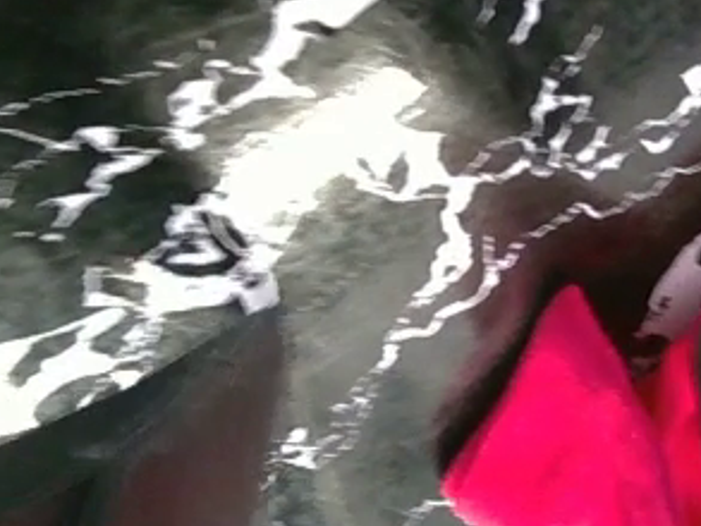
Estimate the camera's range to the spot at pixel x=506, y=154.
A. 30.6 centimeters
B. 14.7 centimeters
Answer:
B
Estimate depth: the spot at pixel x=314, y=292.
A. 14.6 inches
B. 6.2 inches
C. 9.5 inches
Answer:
B
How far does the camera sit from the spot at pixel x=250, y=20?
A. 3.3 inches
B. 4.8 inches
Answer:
B
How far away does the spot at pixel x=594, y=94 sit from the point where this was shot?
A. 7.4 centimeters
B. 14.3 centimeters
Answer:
B
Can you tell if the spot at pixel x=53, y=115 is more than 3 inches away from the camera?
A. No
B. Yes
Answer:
B
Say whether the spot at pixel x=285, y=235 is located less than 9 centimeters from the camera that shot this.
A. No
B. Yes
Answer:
A
